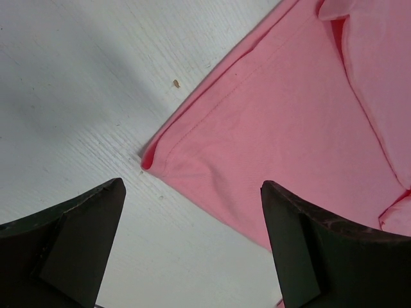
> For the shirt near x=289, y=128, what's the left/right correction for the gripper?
Roughly 9.5 cm to the right.
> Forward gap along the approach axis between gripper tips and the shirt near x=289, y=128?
10.4 cm ahead.
